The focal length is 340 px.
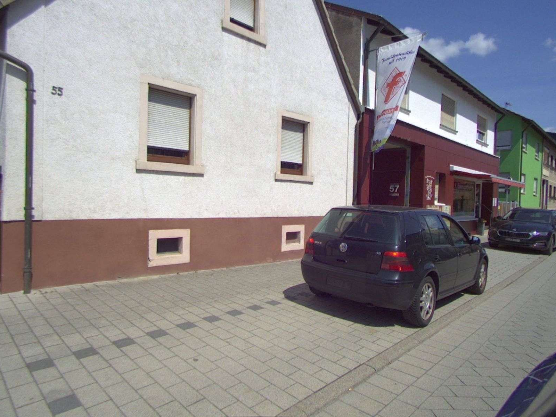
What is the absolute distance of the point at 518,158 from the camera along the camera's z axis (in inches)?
971

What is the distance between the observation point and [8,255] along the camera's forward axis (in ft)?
14.8

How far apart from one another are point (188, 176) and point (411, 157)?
31.6 feet

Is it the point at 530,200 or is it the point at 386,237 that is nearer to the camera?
the point at 386,237

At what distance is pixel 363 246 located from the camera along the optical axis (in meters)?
4.28

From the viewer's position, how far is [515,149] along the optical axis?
81.4 feet

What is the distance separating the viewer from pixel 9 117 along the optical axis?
4.47 metres

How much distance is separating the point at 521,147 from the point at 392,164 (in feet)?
54.4

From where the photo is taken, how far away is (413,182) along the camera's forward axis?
13.2 metres

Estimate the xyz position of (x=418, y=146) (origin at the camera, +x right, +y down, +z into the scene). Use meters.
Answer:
(5.37, -2.27, 13.47)

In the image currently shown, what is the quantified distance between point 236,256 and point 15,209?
3.87 m

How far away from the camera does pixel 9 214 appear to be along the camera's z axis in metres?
4.50

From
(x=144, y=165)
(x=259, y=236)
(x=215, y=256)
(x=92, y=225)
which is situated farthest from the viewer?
(x=259, y=236)

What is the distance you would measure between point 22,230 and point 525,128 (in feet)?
95.8

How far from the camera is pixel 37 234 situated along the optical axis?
15.5 ft

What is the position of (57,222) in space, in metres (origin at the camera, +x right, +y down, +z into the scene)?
(-3.23, 0.19, 4.90)

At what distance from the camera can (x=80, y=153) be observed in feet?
16.7

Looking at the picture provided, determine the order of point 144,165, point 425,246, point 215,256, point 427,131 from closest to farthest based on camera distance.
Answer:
point 425,246 → point 144,165 → point 215,256 → point 427,131

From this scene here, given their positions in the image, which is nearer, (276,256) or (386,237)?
(386,237)

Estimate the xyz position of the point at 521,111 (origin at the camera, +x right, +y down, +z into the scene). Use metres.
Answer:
(16.53, -6.37, 24.25)

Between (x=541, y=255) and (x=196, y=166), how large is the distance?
1100 cm

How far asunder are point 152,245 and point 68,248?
129 cm

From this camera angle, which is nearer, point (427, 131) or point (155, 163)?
point (155, 163)
